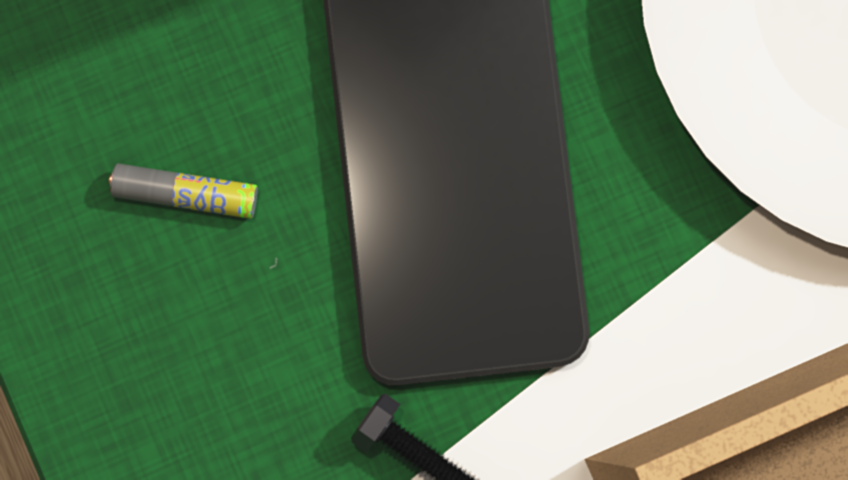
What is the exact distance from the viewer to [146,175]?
54.2 cm

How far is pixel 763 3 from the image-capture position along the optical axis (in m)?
0.556

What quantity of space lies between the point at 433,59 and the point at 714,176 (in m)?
0.095

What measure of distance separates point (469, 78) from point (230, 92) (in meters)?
0.075

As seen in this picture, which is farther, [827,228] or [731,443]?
[827,228]

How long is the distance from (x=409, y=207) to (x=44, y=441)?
133 millimetres

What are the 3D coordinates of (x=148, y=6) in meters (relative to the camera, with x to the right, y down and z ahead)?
(-0.087, -0.074, 0.558)

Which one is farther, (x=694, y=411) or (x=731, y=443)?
(x=694, y=411)

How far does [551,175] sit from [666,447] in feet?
0.405

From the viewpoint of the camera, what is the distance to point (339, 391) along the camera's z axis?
546 millimetres

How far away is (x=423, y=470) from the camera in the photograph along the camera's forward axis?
53.6 cm

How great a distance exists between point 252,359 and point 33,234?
7.9 cm

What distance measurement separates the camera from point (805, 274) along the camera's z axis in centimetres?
55.1

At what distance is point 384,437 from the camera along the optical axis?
0.533m

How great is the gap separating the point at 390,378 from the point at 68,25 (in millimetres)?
151

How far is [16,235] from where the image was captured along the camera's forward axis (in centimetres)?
55.0

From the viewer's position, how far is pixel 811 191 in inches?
21.25

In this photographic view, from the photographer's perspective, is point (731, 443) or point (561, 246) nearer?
point (731, 443)

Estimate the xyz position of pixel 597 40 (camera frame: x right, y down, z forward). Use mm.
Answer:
(55, -63, 558)

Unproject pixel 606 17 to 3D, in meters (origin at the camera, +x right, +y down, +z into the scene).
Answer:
(0.058, -0.070, 0.559)

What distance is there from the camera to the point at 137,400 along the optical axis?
0.545 metres
